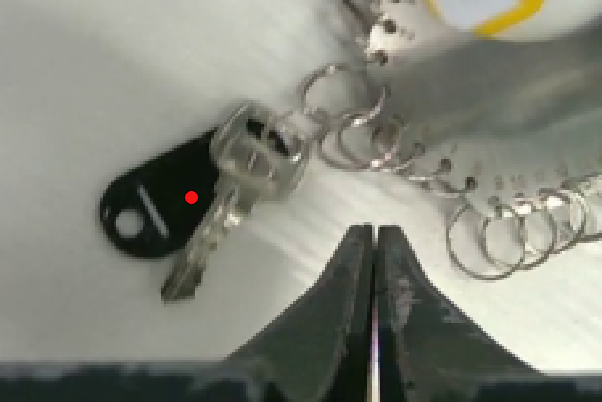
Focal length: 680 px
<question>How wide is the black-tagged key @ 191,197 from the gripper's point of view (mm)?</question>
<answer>28</answer>
